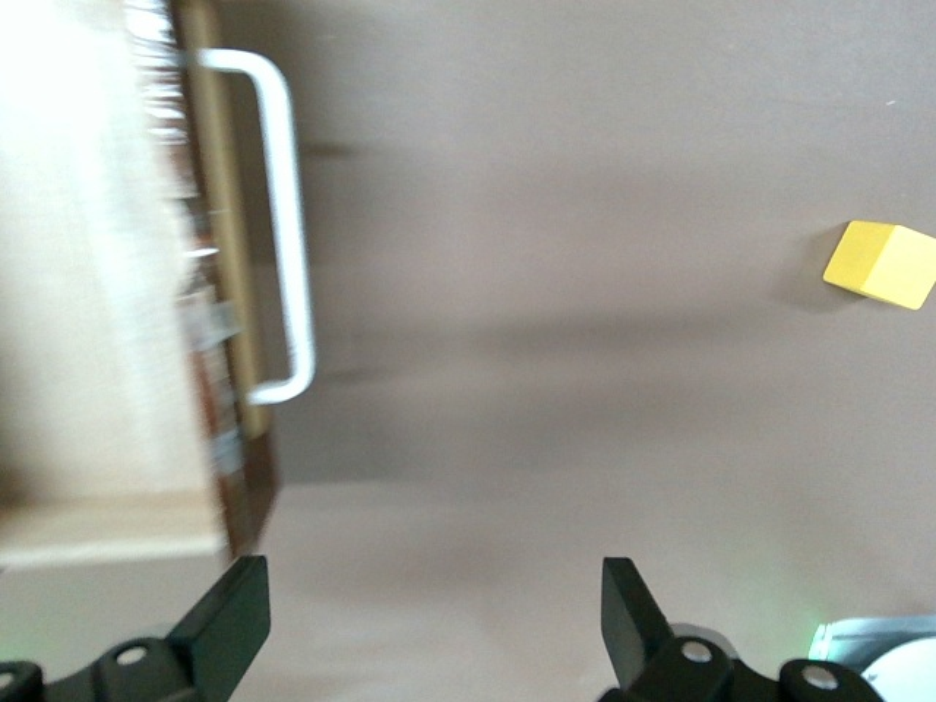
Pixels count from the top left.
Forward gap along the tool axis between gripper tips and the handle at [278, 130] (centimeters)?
11.9 cm

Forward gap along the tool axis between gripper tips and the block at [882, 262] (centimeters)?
24.0 cm

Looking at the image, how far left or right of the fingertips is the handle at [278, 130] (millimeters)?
Left 82 mm

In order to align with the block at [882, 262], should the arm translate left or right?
Right

